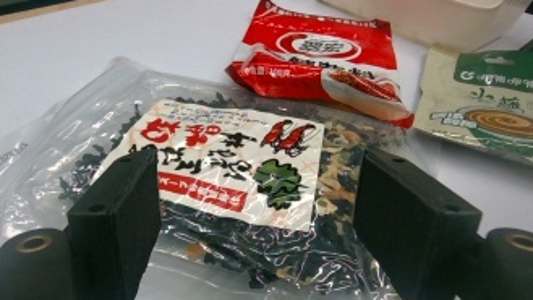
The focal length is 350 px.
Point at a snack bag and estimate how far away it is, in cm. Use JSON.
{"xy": [307, 70], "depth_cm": 26.4}
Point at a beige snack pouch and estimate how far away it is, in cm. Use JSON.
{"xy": [499, 106], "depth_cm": 29.0}
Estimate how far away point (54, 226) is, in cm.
18.0
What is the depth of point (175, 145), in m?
0.216
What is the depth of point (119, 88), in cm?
27.9
